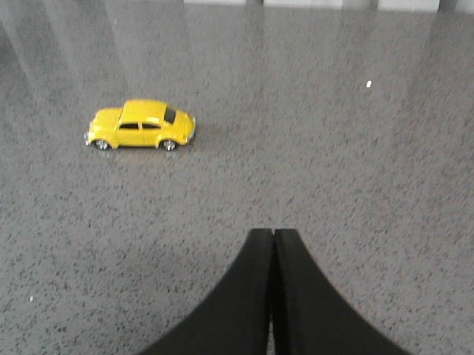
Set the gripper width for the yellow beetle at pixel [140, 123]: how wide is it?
about 4.9 cm
